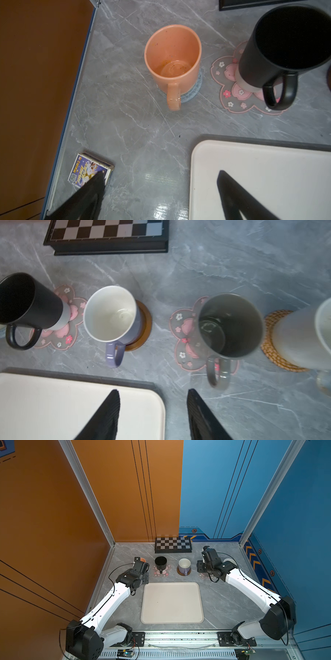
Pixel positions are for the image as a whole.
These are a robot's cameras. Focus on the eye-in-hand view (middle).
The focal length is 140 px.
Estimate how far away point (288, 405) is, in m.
0.238
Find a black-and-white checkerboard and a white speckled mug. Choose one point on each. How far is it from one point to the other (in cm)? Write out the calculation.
Black-and-white checkerboard: pixel (108, 220), depth ~ 35.4 cm
White speckled mug: pixel (314, 336), depth ~ 17.7 cm
Gap in the image plane ~ 40.4 cm
Depth gap = 35.4 - 17.7 = 17.7 cm
Total distance = sqrt(gap in the image plane**2 + depth gap**2) = sqrt(40.4**2 + 17.7**2) = 44.1 cm
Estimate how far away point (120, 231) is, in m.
0.340
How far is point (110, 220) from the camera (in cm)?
35.3
